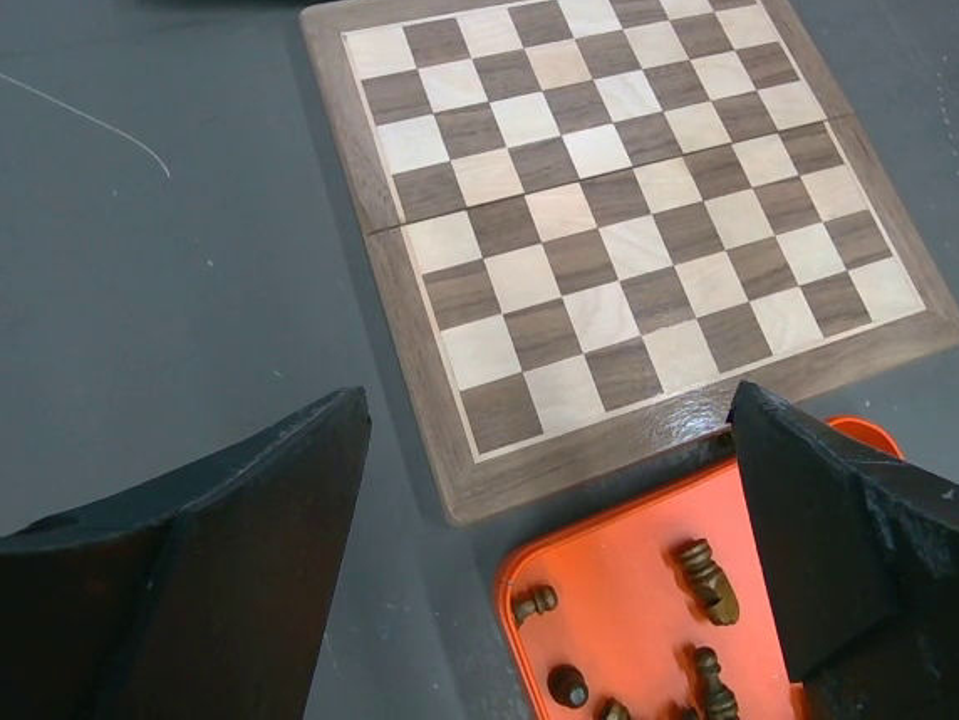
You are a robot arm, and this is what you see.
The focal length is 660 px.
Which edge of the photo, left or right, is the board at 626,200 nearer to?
right
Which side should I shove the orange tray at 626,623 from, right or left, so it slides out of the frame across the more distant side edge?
right
